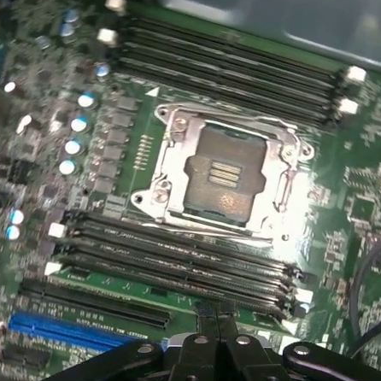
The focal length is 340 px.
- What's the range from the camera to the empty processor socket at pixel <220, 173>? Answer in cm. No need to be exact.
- 21cm.
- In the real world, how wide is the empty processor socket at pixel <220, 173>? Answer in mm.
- 84mm.
